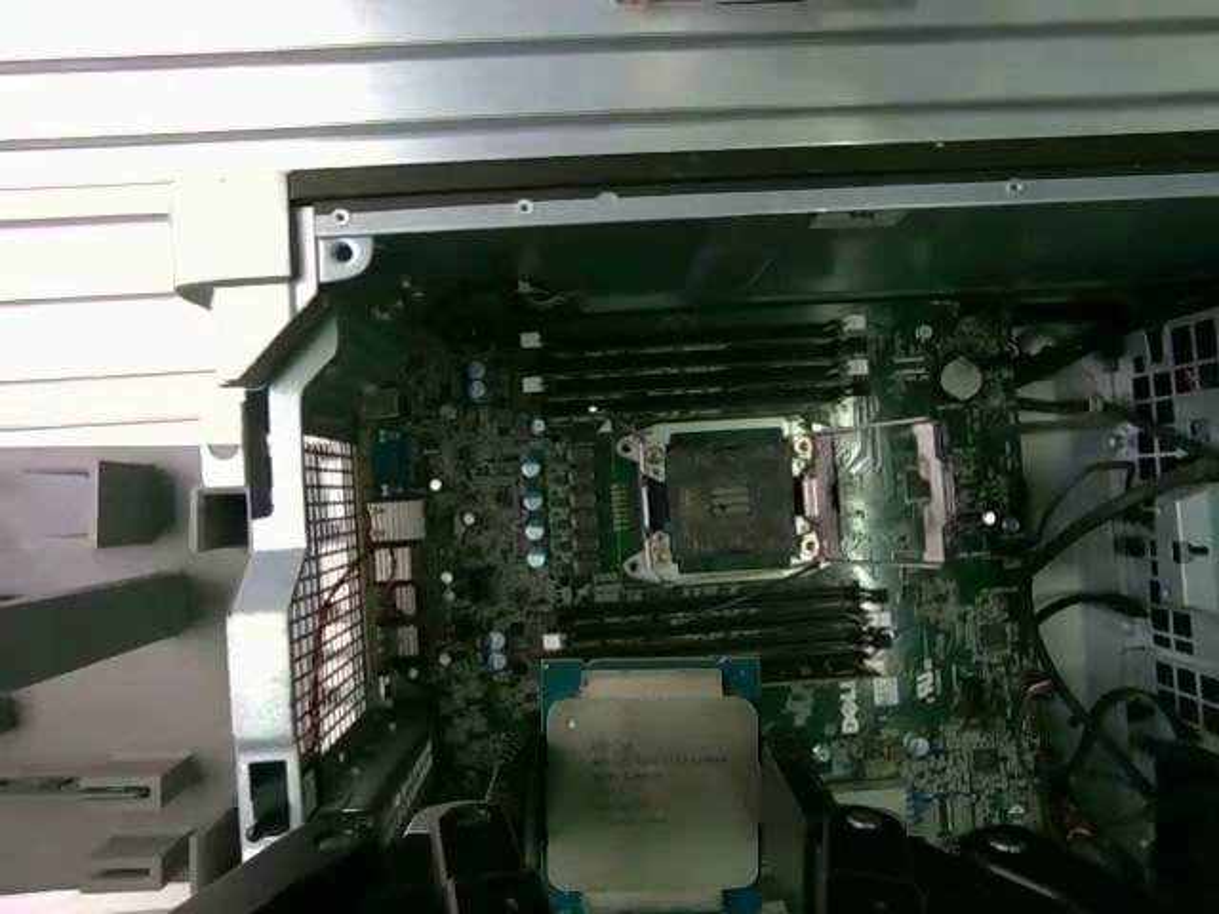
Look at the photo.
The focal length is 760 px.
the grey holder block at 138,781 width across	2.6 centimeters
